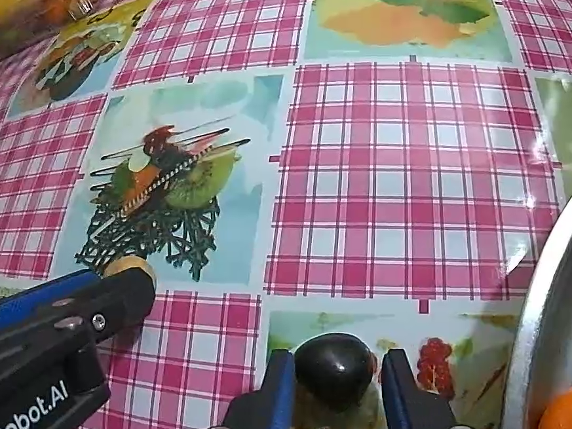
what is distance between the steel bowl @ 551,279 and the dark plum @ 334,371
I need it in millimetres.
73
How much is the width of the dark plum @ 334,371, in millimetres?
26
